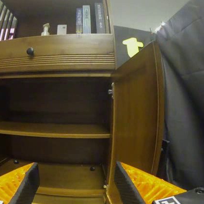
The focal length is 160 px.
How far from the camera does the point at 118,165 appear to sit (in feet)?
0.45

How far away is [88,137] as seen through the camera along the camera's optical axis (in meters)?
0.49

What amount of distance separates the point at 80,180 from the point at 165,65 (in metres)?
1.26

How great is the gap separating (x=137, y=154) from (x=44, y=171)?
0.59m

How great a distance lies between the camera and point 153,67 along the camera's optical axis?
0.24 meters

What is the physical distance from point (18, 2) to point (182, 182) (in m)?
1.73

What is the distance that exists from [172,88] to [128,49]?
0.59 metres

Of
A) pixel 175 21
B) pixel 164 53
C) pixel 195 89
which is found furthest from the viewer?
pixel 164 53

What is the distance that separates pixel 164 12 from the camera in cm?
138.4

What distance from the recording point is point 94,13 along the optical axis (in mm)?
674

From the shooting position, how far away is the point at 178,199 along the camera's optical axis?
66 millimetres

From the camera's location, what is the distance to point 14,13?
73.8cm

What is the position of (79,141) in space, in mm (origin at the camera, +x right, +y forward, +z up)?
(-124, 869, -262)

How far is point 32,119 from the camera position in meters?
0.82

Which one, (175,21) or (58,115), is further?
(175,21)

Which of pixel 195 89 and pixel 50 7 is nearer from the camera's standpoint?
pixel 50 7

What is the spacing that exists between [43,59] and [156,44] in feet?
1.29

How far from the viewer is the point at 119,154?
425mm

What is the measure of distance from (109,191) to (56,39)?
672mm

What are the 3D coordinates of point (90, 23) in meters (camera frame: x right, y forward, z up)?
(-0.042, 0.657, 0.424)

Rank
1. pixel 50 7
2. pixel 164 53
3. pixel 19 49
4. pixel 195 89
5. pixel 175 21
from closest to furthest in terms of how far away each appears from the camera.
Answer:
pixel 19 49 → pixel 50 7 → pixel 195 89 → pixel 175 21 → pixel 164 53

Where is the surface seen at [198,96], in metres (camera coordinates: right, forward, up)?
(0.622, 0.855, 0.037)

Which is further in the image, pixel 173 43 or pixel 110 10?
pixel 173 43
